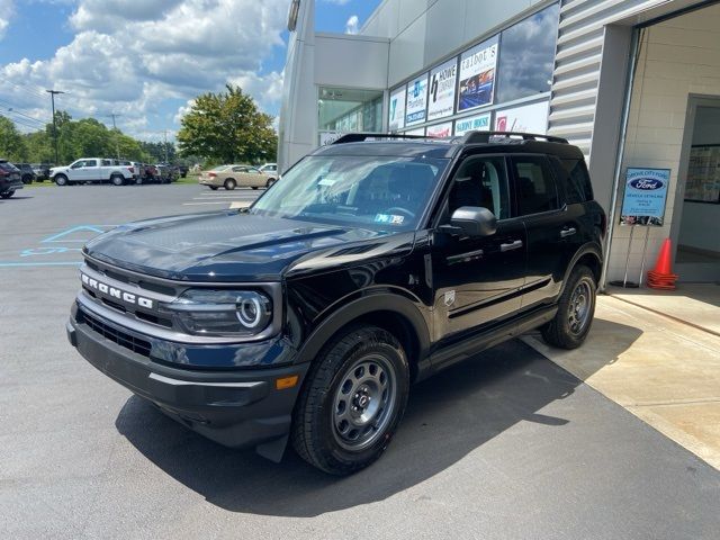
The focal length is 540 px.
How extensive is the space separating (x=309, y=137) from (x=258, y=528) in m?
16.9

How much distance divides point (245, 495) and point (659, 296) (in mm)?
6718

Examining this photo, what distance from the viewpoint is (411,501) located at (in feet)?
9.40

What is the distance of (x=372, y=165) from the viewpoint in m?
3.95

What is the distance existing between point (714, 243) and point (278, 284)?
413 inches

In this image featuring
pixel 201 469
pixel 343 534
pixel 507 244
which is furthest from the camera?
pixel 507 244

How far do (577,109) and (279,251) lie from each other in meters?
6.29

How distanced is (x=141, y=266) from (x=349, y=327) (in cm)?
113

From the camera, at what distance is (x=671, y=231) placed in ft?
26.8

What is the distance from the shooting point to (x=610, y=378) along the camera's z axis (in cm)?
462

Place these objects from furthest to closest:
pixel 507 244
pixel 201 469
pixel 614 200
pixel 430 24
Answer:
pixel 430 24 → pixel 614 200 → pixel 507 244 → pixel 201 469

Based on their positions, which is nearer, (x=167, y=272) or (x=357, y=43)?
(x=167, y=272)

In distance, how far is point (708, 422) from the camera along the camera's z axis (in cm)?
386

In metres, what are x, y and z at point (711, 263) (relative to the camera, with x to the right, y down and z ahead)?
(5.73, -0.10, 8.86)

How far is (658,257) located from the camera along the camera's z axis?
26.4 feet

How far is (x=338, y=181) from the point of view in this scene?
13.2 feet

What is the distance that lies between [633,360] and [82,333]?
460 centimetres

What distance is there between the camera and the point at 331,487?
298cm

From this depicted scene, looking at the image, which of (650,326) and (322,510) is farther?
(650,326)

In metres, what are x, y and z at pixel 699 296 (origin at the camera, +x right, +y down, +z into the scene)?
(4.79, 0.37, 7.68)

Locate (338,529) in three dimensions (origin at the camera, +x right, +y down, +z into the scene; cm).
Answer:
(-11, 126, 263)

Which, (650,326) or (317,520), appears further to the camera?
(650,326)

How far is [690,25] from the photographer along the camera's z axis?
7.50m
